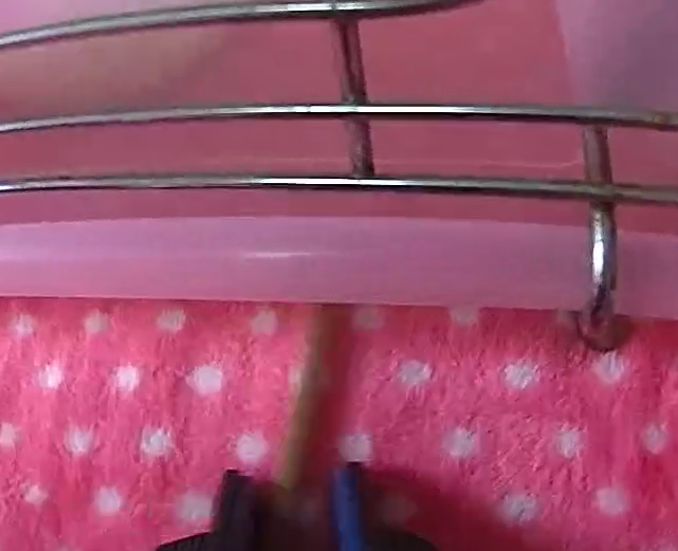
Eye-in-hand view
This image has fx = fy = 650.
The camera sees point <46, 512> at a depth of 0.13 m.
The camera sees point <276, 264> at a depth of 0.11 m.
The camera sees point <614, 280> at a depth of 0.10 m.
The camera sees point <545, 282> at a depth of 0.10 m.
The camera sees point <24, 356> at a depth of 0.14 m.
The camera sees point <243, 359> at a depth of 0.14 m.
